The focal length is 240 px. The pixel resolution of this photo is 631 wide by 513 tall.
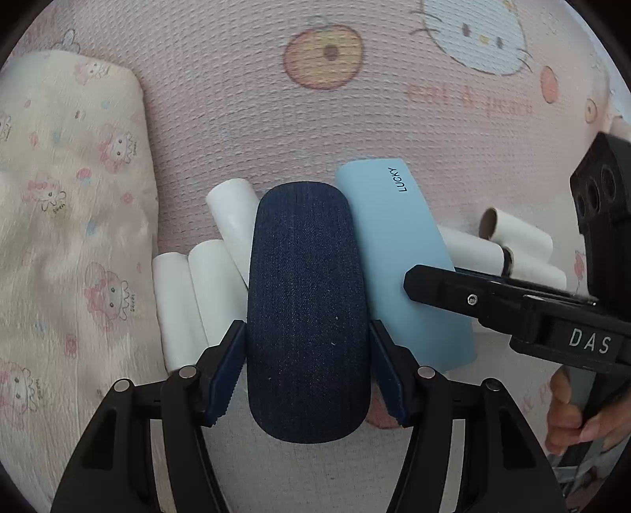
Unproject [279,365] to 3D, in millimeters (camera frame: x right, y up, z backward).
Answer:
(-14, -45, -101)

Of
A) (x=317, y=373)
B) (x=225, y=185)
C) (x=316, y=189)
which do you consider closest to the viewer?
(x=317, y=373)

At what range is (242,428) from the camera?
6.26 inches

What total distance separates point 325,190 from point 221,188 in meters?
0.101

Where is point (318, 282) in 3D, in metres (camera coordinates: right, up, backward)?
(0.003, -0.009, -0.117)

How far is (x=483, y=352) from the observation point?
17.2cm

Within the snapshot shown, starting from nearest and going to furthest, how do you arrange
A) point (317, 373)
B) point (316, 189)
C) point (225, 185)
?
point (317, 373)
point (316, 189)
point (225, 185)

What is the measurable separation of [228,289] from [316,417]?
4.63 inches

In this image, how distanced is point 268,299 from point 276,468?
152 millimetres

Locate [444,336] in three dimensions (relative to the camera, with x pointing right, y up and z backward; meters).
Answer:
(0.072, -0.039, -0.114)

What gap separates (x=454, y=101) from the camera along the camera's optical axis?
17.0cm

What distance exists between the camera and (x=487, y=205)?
240 millimetres

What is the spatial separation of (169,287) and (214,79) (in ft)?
0.593

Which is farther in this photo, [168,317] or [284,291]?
[168,317]

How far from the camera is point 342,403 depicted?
0.096 metres

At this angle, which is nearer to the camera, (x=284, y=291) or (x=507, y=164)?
(x=284, y=291)

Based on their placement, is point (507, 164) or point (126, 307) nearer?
point (126, 307)

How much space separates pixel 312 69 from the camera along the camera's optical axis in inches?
6.07

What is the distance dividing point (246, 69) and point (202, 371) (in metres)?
0.215

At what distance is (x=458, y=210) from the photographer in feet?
0.783

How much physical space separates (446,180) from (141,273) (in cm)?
30.2

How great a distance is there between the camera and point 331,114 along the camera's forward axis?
0.597 feet

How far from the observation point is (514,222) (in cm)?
18.1
